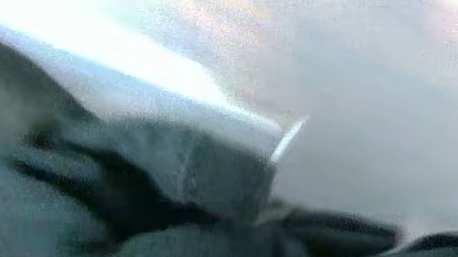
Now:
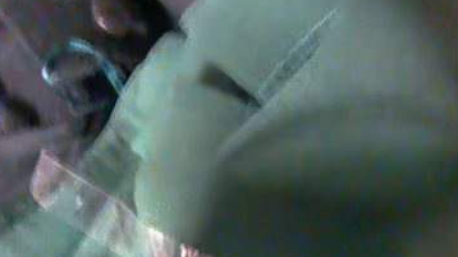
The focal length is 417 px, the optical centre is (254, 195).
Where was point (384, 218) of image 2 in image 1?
moved
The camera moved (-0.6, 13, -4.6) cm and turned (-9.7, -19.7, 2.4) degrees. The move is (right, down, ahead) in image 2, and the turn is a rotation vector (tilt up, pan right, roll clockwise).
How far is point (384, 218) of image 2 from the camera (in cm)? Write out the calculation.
Same point in image 1: it moved, so can't triangulate
Depth by eye ≈ 8.3 cm
